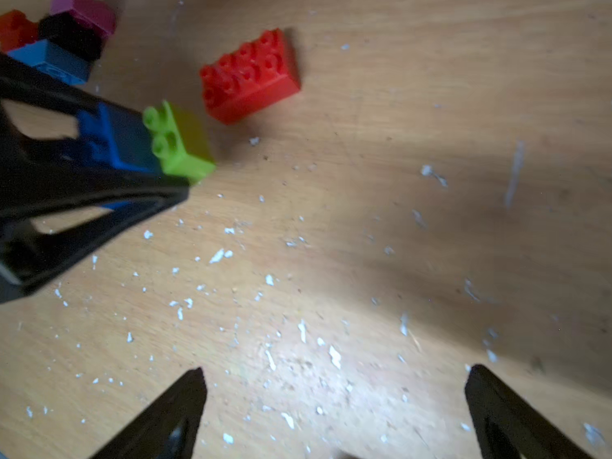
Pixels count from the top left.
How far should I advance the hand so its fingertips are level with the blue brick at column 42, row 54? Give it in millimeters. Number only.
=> 203
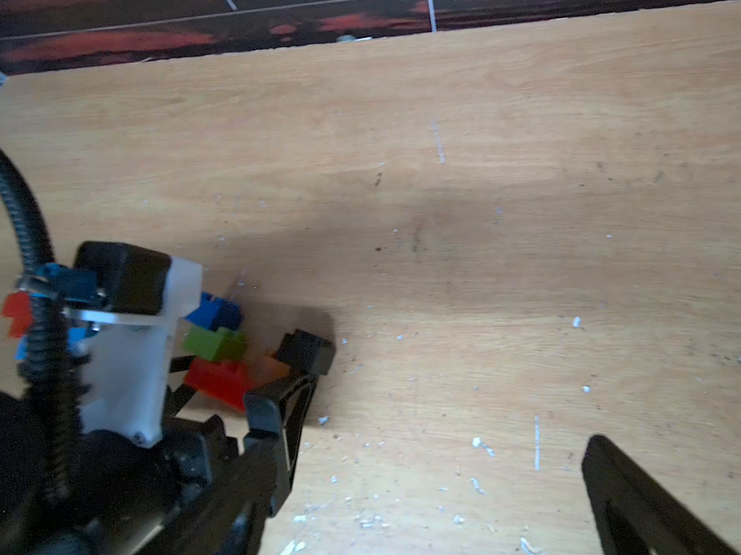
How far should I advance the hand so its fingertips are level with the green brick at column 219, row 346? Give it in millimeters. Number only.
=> 147
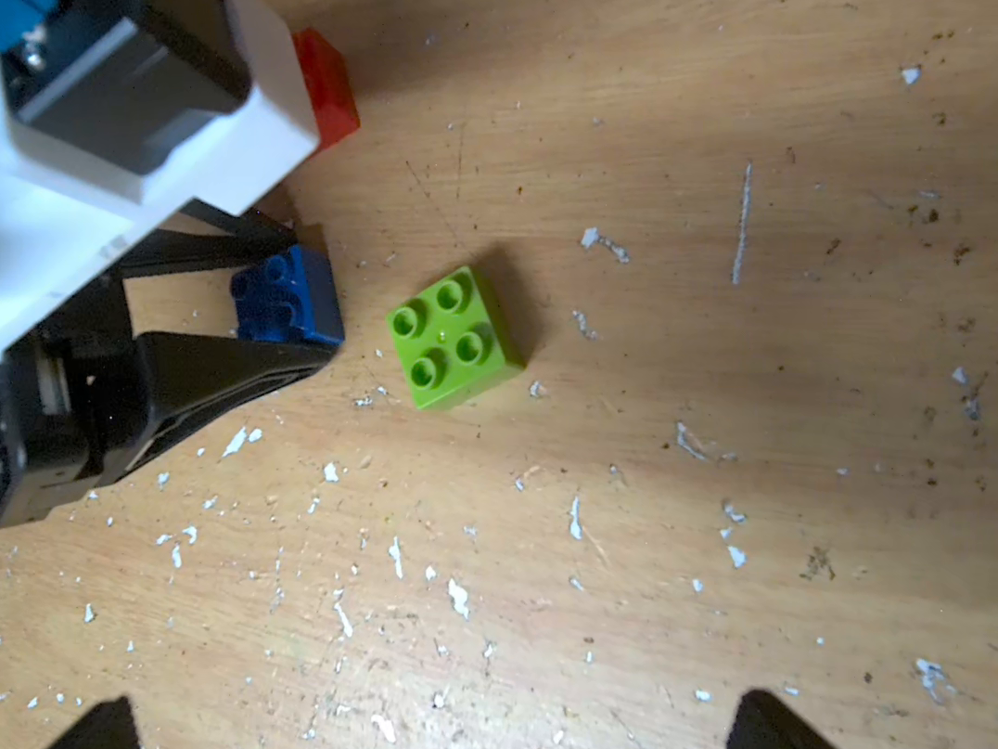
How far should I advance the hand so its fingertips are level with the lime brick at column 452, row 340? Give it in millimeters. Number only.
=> 110
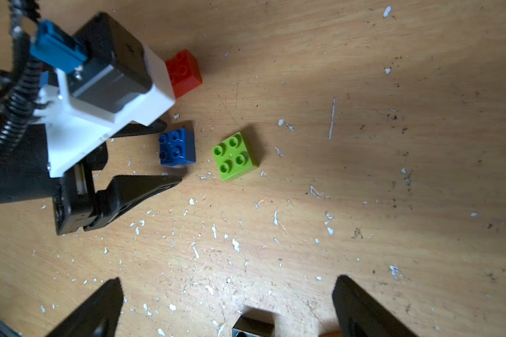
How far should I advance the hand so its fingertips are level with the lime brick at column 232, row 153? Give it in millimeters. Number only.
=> 118
